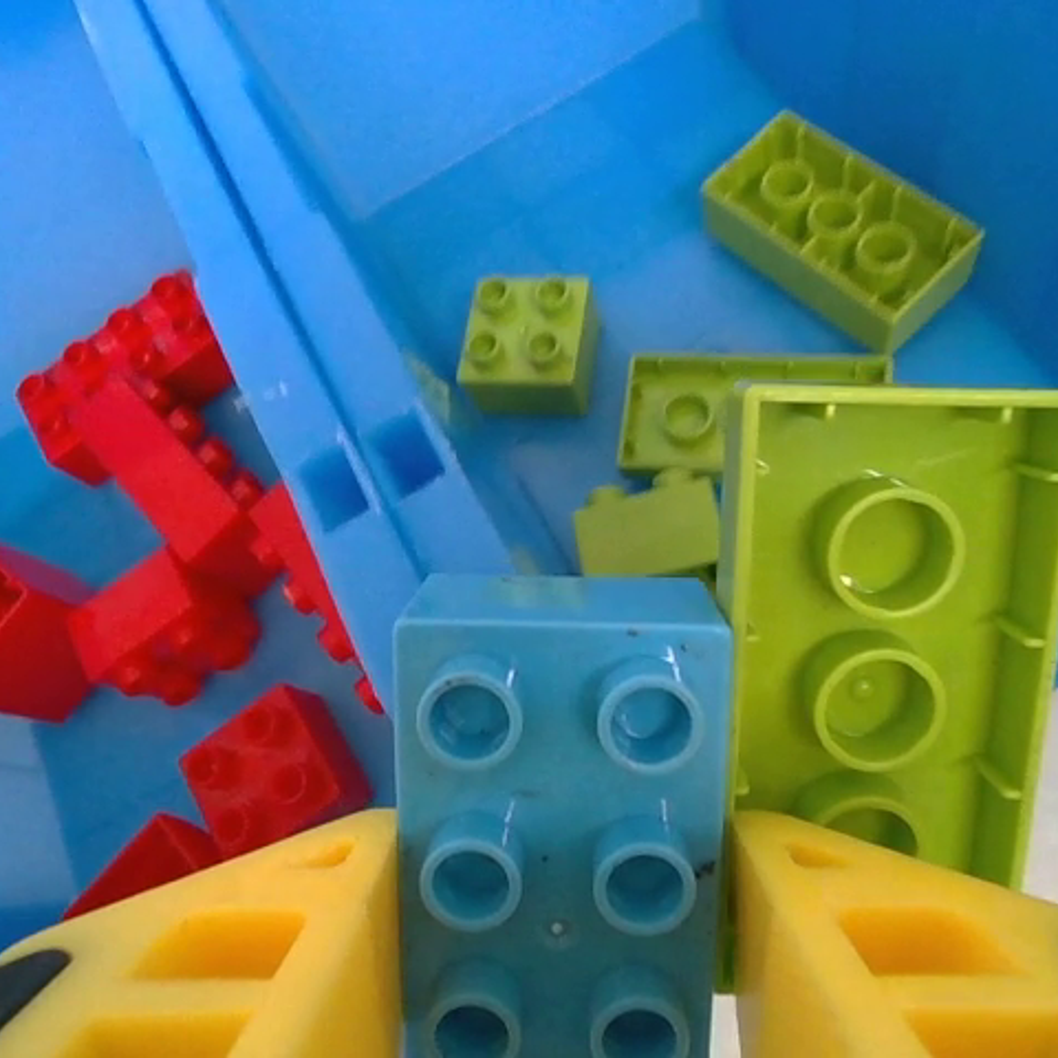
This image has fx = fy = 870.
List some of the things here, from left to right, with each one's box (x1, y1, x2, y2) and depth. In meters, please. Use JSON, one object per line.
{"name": "red toy brick", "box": [64, 813, 220, 919], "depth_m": 0.194}
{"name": "red toy brick", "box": [68, 551, 260, 705], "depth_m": 0.205}
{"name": "red toy brick", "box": [73, 377, 278, 597], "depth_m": 0.217}
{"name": "red toy brick", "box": [181, 685, 373, 855], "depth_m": 0.197}
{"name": "red toy brick", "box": [251, 485, 381, 712], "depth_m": 0.207}
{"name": "green toy brick", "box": [458, 276, 600, 414], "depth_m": 0.220}
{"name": "green toy brick", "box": [573, 469, 719, 577], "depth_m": 0.187}
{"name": "green toy brick", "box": [619, 353, 890, 476], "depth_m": 0.216}
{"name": "green toy brick", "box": [703, 112, 983, 353], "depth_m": 0.212}

